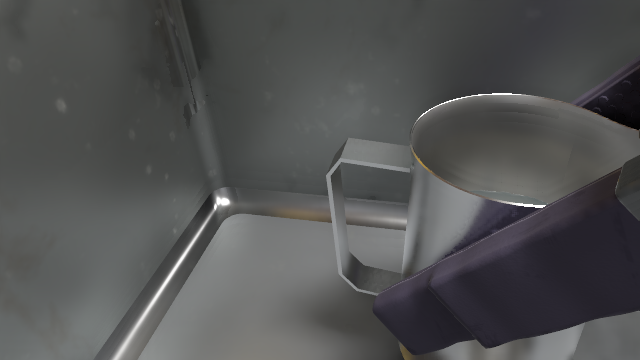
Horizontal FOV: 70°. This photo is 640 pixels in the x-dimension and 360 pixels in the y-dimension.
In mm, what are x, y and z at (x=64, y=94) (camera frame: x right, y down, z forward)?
(-111, -37, 200)

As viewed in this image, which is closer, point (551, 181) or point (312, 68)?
point (551, 181)

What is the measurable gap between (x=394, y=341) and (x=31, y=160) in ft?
0.602

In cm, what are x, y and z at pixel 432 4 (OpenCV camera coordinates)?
(5.7, -8.9, 23.3)

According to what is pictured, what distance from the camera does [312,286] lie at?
26.5cm

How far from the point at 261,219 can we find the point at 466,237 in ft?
0.651

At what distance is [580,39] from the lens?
22.6cm

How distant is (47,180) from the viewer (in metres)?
0.193

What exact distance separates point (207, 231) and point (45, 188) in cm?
12.7

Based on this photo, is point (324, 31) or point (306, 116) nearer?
point (324, 31)

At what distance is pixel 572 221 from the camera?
0.315 feet

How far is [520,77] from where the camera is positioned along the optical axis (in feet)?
0.794

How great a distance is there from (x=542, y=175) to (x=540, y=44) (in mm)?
84

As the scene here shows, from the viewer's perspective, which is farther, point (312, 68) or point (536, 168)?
point (312, 68)

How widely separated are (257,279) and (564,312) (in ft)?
0.626

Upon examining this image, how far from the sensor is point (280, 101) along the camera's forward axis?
11.20 inches

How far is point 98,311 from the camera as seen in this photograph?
22.6 centimetres

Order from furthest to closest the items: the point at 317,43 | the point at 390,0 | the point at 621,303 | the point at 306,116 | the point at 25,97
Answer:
the point at 306,116 → the point at 317,43 → the point at 390,0 → the point at 25,97 → the point at 621,303

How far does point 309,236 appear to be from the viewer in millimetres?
300

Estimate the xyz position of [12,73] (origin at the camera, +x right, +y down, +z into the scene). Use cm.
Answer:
(-11.7, -4.1, 17.6)

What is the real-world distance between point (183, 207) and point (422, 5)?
18.6 centimetres

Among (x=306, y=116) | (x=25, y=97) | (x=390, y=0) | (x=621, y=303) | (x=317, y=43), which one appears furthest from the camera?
(x=306, y=116)

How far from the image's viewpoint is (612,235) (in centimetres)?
9.2
